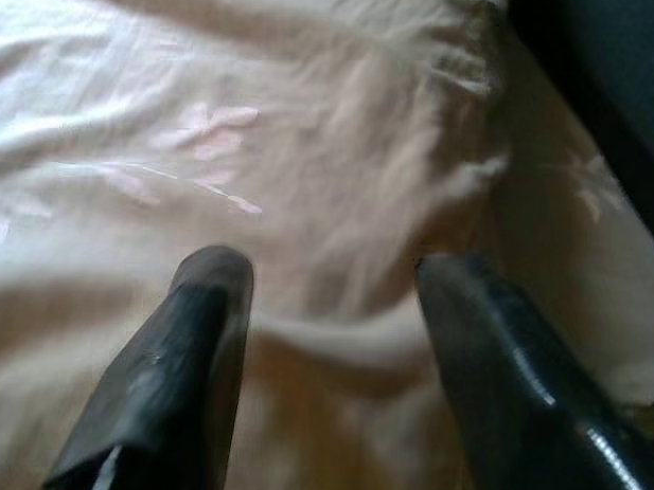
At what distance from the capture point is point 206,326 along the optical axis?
0.067m

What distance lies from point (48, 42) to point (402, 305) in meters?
0.203

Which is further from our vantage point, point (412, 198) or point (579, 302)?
point (579, 302)

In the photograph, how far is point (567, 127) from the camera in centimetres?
33.6

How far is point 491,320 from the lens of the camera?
6.8 cm

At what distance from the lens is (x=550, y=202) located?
0.293m

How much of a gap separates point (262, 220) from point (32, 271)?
67 mm

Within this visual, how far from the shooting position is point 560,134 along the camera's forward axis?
33.1 centimetres

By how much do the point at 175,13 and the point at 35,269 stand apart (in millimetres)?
148

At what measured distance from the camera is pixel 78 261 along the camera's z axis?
123mm

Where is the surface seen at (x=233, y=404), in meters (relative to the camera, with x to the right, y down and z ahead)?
(-0.020, 0.034, 0.090)

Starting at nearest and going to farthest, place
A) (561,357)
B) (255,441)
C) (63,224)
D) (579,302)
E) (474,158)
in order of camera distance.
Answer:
(561,357) < (255,441) < (63,224) < (474,158) < (579,302)

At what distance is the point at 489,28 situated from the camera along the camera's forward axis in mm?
226

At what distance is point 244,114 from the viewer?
167 millimetres

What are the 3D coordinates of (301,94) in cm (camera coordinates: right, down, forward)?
(-1.0, -6.1, 17.3)

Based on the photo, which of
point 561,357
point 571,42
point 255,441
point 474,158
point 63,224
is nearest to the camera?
point 561,357

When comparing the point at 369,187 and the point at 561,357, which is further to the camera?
the point at 369,187

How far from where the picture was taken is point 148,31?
200mm

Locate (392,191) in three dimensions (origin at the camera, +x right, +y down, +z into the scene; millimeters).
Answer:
(23, -19, 148)

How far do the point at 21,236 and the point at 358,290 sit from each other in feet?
0.339

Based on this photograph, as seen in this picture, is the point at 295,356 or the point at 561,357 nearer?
the point at 561,357

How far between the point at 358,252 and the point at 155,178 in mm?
75

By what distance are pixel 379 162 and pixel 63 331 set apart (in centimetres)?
11.2
